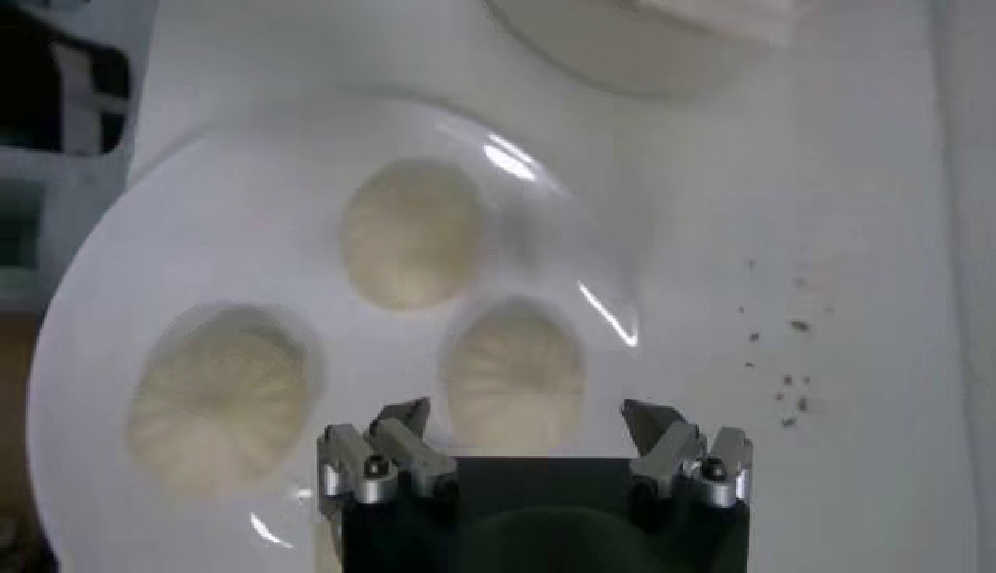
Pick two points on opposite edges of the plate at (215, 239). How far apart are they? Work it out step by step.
Real span ≈ 30.8 cm
Opposite edges: (30, 432), (596, 225)
Apparent span = √((596 - 30)² + (432 - 225)²) = 603 px
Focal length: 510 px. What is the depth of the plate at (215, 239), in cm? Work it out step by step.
Distance = focal length × real span / apparent span = 510 × 30.8 / 603 = 26.0 cm
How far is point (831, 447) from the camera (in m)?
0.37
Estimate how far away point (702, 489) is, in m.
0.15
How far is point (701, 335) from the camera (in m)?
0.35
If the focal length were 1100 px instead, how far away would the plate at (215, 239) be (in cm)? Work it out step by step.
Distance = focal length × real span / apparent span = 1100 × 30.8 / 603 = 56.2 cm
